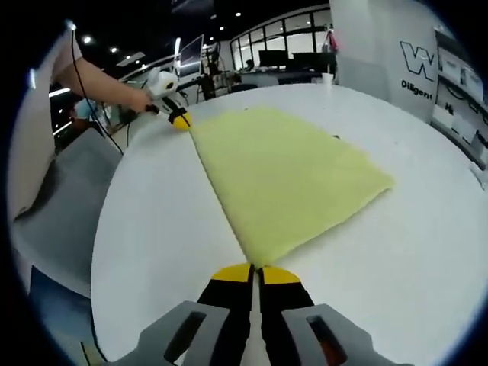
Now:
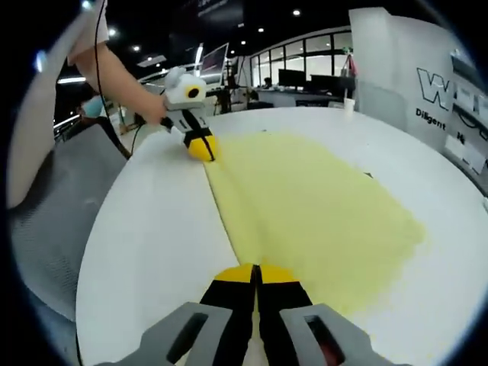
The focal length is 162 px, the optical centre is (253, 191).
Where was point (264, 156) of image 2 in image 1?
[240, 131]
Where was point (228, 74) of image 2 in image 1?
[209, 60]
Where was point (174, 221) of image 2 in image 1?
[168, 189]
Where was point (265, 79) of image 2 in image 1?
[247, 62]
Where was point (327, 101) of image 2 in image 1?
[310, 77]
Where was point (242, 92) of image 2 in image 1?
[225, 77]
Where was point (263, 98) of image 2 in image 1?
[246, 80]
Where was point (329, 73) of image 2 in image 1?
[311, 50]
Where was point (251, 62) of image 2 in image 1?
[231, 47]
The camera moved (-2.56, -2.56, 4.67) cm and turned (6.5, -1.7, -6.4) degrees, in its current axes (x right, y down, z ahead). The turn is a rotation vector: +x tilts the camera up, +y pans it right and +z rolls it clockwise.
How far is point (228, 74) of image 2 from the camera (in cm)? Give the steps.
Match in image 1: (209, 60)
Lens distortion: too large to triangulate
Depth by eye ≈ 253.9 cm
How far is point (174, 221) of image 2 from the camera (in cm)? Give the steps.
Match in image 1: (168, 189)
Lens distortion: too large to triangulate
Depth by eye ≈ 16.6 cm
